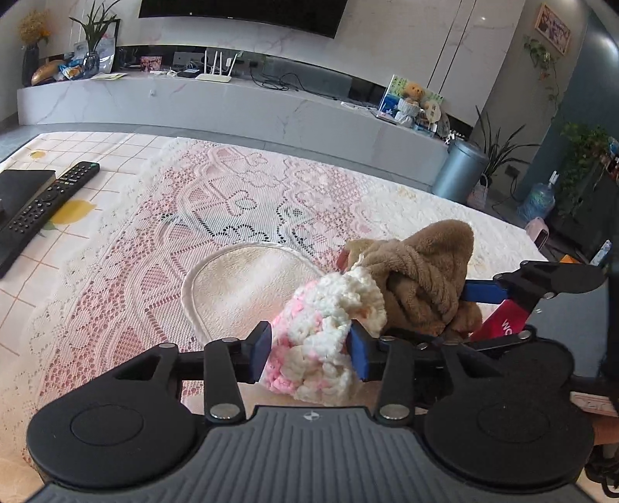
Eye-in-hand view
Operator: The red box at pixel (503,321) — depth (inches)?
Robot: It's 8.6 in away.
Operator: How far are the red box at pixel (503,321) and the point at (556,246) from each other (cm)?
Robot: Somewhere around 273.1 cm.
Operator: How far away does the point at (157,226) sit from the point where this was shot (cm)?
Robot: Roughly 26.9 cm.
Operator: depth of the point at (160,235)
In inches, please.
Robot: The point at (160,235) sits about 10.3 in away.
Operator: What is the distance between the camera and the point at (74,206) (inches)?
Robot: It's 9.9 in away.
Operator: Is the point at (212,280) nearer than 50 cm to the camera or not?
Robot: yes
